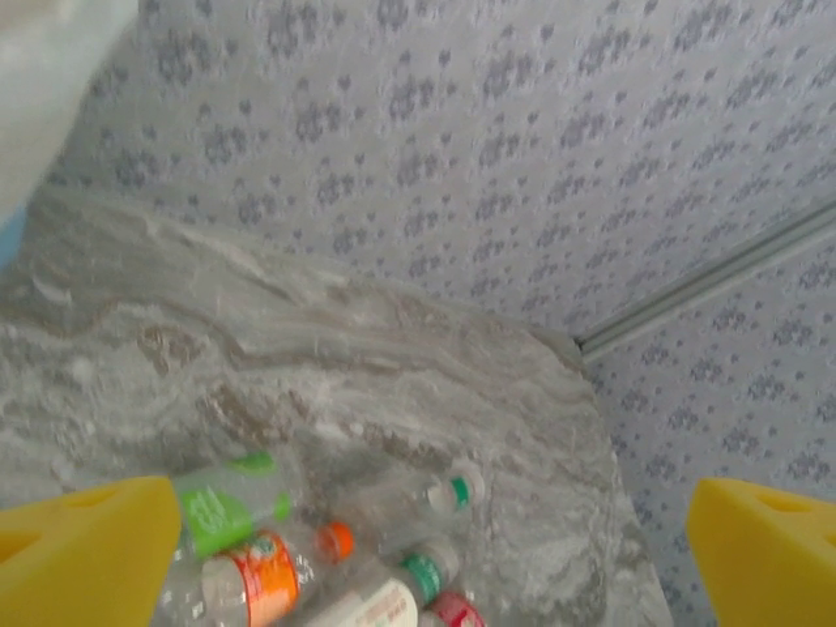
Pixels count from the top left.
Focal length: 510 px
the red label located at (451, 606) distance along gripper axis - 21.6 cm
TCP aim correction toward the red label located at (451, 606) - right by 1.9 cm, then down by 34.1 cm
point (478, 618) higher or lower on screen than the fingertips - lower
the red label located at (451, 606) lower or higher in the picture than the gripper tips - lower
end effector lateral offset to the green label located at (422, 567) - left by 0.6 cm
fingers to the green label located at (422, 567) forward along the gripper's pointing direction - 23.4 cm
